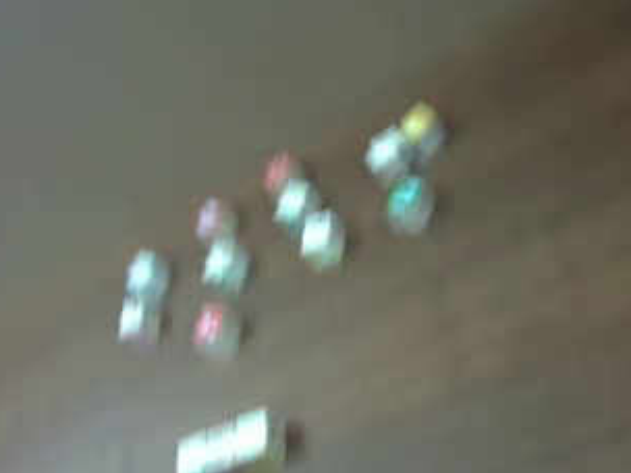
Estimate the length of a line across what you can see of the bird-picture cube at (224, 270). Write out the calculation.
Real size ≈ 5.7 cm
Edge pixels: (218, 290), (235, 241)
Apparent size = √((235 − 218)² + (290 − 241)²) = 52 px
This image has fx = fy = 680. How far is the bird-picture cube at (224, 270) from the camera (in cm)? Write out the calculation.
Depth = focal length × real size / apparent size = 680 × 5.7 / 52 = 74.5 cm
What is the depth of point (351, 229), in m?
0.669
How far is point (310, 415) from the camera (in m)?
0.570
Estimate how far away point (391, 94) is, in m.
0.756
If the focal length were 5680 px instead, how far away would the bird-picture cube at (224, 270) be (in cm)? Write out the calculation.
Depth = focal length × real size / apparent size = 5680 × 5.7 / 52 = 622.6 cm
